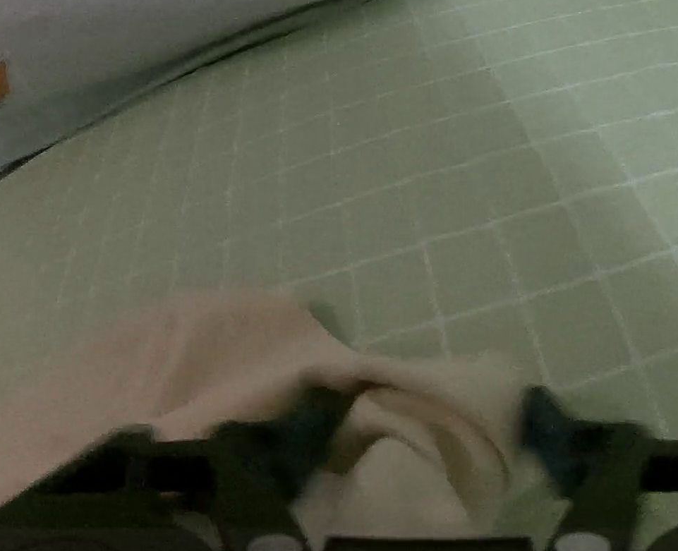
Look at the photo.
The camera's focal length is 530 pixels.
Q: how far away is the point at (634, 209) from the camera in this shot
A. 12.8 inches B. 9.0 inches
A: B
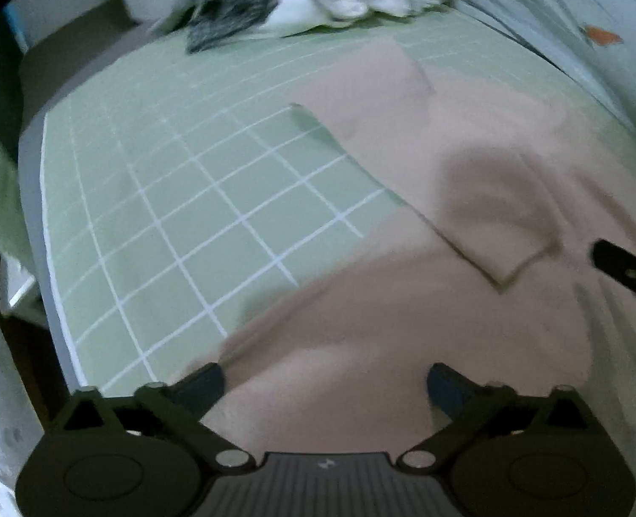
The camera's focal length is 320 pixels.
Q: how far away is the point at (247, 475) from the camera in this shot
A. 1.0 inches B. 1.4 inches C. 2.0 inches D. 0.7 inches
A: C
